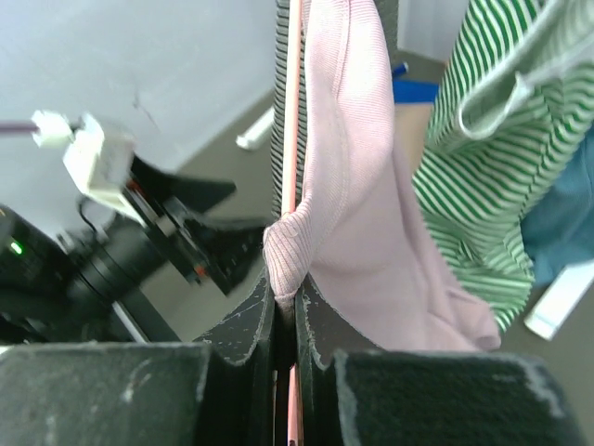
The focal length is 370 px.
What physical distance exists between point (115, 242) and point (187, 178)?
10.8cm

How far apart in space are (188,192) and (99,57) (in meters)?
0.38

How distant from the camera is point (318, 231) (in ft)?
0.43

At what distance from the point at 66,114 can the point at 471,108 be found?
24.25 inches

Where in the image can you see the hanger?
[294, 111]

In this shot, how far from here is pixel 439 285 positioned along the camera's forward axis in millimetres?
273

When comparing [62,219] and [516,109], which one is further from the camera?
[62,219]

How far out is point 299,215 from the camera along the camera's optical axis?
0.12 metres

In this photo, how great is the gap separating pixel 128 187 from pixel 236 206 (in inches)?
14.02

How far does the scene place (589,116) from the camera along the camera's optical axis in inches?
9.89

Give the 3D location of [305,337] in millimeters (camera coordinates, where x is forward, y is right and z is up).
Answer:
(81, 2, -25)

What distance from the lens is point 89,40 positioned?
1.853 feet

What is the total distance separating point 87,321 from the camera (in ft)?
0.97

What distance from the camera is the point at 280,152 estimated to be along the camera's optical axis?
1.770 ft

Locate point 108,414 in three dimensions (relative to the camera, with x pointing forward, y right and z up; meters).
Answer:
(0.030, -0.016, -0.016)

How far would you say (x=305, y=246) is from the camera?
120 mm

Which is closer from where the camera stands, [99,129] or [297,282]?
[297,282]

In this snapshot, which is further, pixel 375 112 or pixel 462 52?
pixel 462 52
